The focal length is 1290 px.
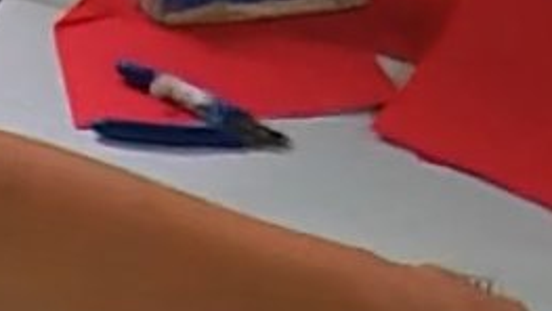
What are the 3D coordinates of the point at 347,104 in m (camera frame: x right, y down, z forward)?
(0.046, -0.033, 0.836)

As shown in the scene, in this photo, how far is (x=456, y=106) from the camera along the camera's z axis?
33.12 inches

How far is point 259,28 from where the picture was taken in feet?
2.98

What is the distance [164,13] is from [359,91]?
0.14 m

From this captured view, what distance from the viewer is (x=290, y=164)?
783mm

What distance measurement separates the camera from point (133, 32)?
87.7 centimetres

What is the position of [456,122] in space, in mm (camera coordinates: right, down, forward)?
(114, -21, 831)

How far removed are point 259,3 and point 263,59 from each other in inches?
1.95

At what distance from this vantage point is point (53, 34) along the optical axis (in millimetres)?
866

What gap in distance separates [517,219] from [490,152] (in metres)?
0.07

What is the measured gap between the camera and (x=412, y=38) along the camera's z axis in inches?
37.02

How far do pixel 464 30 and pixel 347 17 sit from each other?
96mm

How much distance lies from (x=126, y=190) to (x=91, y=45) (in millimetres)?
484

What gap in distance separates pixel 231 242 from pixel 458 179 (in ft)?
1.29

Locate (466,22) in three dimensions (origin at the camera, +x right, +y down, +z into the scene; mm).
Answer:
(128, -90, 880)

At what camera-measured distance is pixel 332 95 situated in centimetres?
84.1

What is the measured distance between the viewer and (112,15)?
88.5 centimetres

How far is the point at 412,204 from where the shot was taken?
772 millimetres
